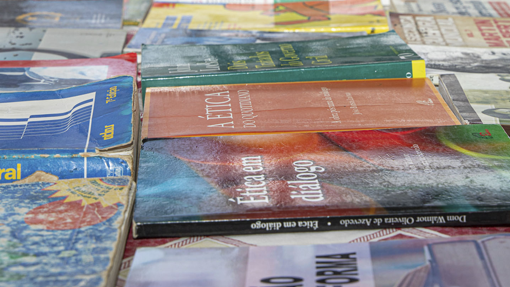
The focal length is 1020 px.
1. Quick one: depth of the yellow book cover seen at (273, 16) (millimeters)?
about 890 millimeters
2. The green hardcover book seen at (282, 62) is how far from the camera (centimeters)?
about 74.3 centimeters
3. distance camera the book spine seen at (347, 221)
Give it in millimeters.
about 582 millimeters
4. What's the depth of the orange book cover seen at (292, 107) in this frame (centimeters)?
about 68.8 centimeters
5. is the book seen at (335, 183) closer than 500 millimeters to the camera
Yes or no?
no
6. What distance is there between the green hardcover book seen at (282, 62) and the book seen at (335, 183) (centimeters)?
about 16.6 centimeters
